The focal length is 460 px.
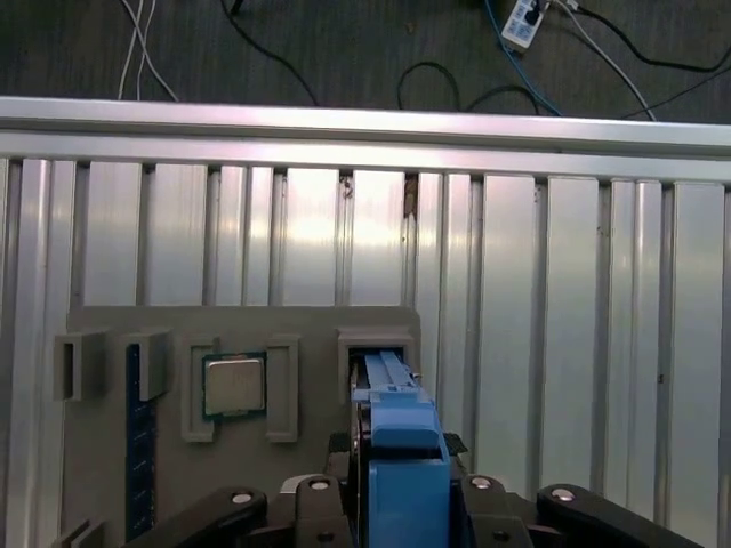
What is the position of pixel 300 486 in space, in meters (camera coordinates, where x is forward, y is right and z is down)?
(0.111, -0.015, 0.051)

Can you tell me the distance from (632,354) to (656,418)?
0.042 meters

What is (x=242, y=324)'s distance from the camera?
26.3 cm

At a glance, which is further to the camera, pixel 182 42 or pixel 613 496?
pixel 182 42

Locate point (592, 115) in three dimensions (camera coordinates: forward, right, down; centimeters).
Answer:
(113.4, 57.9, -41.2)

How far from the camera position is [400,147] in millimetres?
278

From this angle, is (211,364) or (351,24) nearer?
(211,364)

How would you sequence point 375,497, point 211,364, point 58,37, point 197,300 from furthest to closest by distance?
1. point 58,37
2. point 197,300
3. point 211,364
4. point 375,497

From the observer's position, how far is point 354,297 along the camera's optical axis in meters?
0.274

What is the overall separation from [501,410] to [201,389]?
0.580 ft

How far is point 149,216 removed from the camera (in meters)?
0.276

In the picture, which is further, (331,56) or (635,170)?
(331,56)

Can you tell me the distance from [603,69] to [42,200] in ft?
4.184

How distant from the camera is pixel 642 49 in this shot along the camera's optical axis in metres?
1.140

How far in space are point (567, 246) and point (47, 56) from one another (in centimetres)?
134.5

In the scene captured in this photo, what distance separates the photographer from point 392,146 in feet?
0.912

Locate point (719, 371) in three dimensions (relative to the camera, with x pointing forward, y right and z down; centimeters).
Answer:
(27.7, 22.0, 5.7)

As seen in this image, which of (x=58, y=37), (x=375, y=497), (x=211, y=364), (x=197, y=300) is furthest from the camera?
(x=58, y=37)

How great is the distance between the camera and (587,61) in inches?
44.66

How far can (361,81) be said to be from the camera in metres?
1.120

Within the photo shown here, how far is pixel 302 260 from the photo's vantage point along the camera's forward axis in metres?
0.274

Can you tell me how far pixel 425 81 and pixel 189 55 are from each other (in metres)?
0.591

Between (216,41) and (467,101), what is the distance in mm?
642
